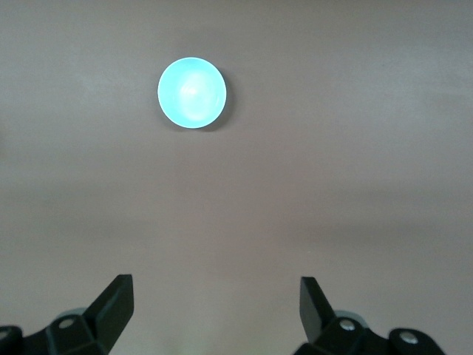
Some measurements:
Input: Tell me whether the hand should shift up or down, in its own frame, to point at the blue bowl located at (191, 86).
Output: up
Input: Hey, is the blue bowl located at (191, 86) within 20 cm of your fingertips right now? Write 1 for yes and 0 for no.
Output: 0
